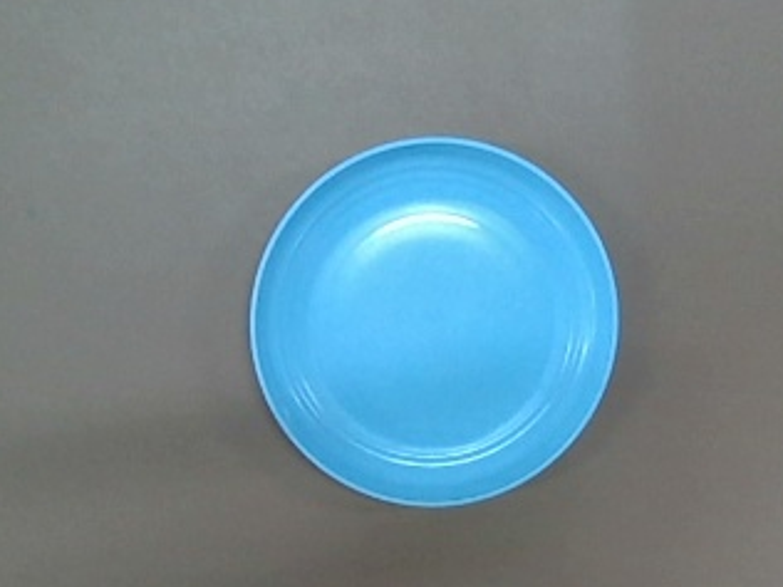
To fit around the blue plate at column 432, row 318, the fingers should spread 19.7 centimeters.
